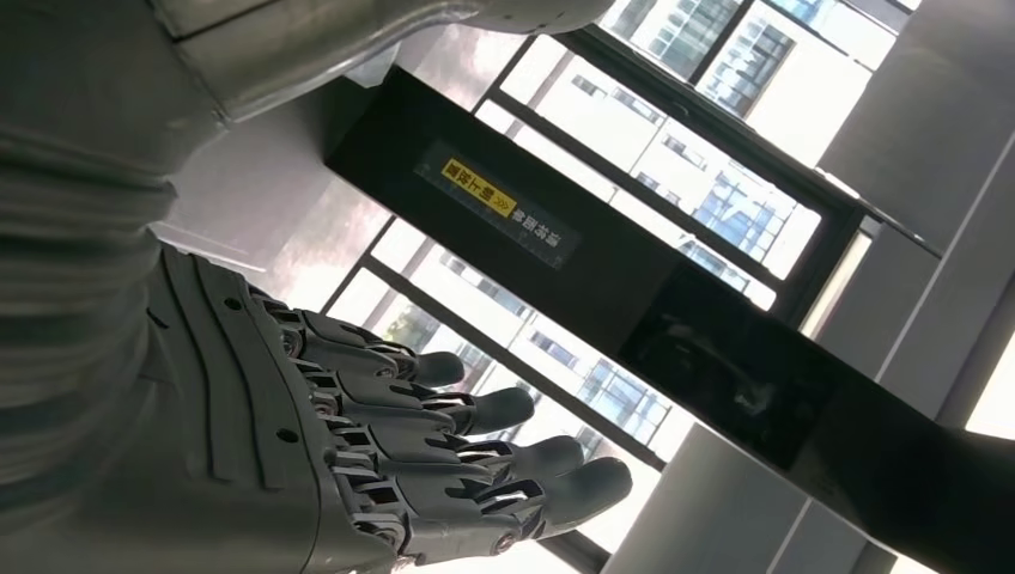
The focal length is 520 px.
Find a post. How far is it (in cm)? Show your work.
Position in the image: (575, 256)
Edges: (655, 389), (722, 281)
Apparent span = √((722 - 655)² + (389 - 281)²) = 127 px
True span ≈ 13.9 cm
Depth = focal length · true span / apparent span = 520 · 13.9 / 127 = 56.9 cm
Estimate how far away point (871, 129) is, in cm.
246.4
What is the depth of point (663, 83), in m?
2.606
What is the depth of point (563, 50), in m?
2.749
